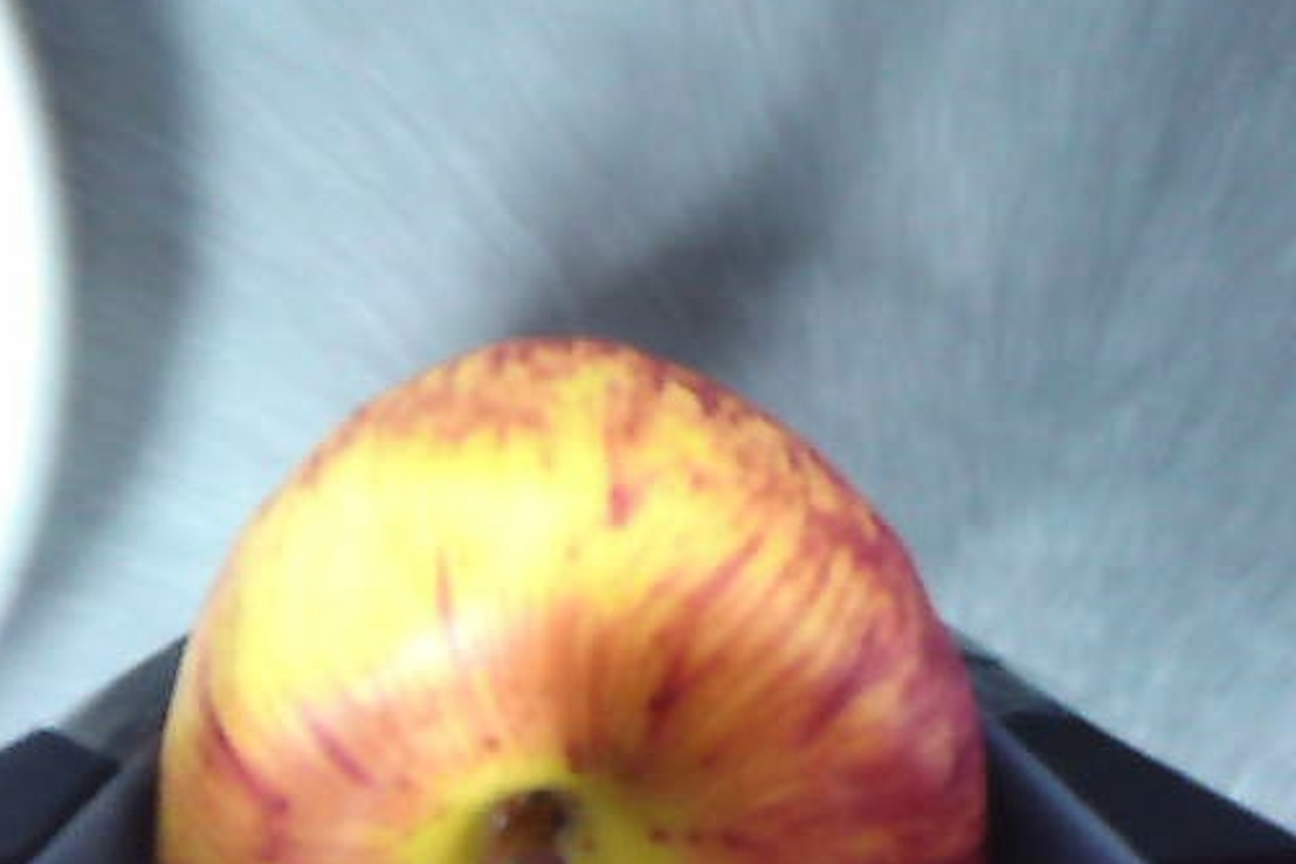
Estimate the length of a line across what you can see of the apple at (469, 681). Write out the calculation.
Actual size ≈ 5.9 cm
Endpoints: (179, 681), (966, 681)
Size in the image = 966 - 179 = 787 px
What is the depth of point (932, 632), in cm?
8.8
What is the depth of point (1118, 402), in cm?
16.8
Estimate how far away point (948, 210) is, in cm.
16.5
